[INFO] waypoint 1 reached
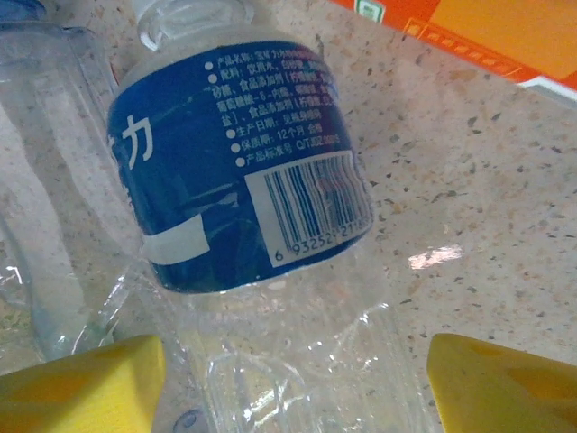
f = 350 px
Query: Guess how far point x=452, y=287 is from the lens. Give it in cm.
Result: Roughly 13.4 centimetres
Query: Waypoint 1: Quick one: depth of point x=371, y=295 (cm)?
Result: Roughly 14.0 centimetres
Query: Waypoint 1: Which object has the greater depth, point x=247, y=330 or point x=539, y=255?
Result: Point x=247, y=330
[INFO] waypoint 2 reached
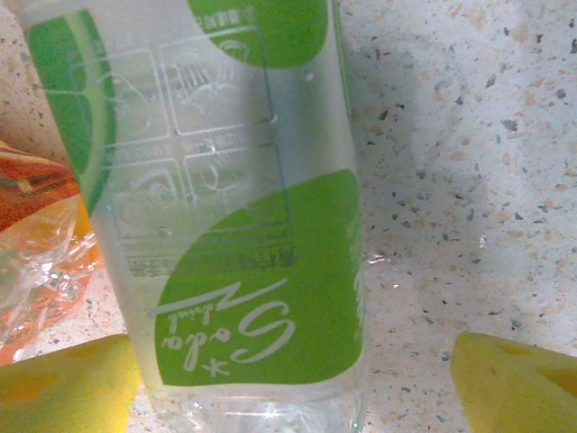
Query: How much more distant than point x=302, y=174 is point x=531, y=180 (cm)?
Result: Roughly 3.7 centimetres
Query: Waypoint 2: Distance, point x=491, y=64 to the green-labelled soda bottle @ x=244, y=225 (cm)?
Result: Roughly 8.0 centimetres
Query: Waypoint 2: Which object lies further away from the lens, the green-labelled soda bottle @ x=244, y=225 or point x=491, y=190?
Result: Point x=491, y=190
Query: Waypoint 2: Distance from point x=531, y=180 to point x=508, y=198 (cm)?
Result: Roughly 0.8 centimetres
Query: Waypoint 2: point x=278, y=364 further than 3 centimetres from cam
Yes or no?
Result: Yes
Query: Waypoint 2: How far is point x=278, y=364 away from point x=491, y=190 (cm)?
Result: Roughly 7.9 centimetres
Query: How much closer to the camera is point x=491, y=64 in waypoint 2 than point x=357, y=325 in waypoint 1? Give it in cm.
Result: 5.2 centimetres
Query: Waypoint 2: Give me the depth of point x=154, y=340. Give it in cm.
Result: Roughly 7.5 centimetres
